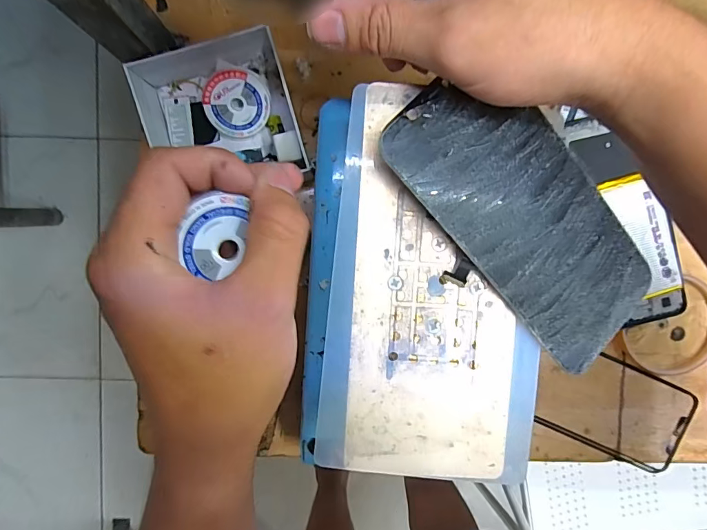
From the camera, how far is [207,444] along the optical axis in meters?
0.151

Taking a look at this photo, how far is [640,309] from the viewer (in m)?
0.323

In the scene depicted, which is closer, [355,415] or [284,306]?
[284,306]

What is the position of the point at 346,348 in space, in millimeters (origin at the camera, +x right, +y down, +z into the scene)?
(-4, 41, 203)

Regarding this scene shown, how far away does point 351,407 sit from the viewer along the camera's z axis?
0.669 feet

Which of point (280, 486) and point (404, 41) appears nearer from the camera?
point (404, 41)

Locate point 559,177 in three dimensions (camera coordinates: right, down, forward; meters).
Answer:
(0.100, -0.043, 0.202)

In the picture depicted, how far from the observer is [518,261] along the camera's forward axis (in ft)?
0.650

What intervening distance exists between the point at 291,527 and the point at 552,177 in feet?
3.812

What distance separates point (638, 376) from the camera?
34.6cm

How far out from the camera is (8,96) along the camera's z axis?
3.148 ft

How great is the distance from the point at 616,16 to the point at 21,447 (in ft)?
4.955

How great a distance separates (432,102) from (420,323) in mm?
103

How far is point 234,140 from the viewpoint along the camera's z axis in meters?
0.321

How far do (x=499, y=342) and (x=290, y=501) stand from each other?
1.087 metres

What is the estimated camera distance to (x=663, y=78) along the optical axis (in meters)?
0.151

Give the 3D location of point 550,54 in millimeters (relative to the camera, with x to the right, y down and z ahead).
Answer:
(71, -77, 151)

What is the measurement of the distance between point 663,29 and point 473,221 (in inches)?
3.71

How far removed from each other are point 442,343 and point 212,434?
0.364 feet

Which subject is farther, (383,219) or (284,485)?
(284,485)

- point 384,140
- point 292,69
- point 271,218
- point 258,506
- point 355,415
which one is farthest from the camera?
point 258,506

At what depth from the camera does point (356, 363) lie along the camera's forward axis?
20.3 centimetres

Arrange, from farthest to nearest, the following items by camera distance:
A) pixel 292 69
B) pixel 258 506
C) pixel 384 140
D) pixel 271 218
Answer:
pixel 258 506
pixel 292 69
pixel 384 140
pixel 271 218
